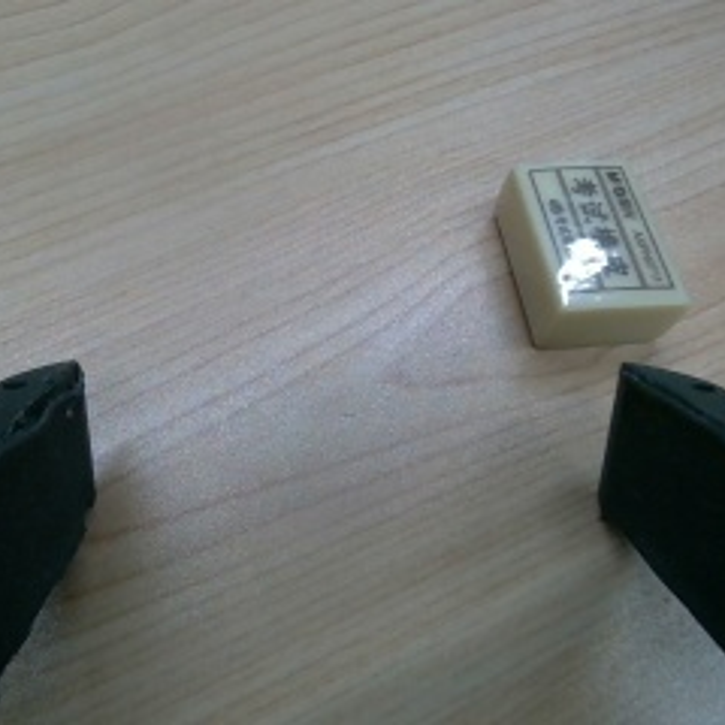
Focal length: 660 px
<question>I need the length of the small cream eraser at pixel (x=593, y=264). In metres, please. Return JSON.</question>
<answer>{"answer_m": 0.034}</answer>
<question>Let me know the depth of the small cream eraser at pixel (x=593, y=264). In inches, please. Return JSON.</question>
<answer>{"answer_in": 4.3}</answer>
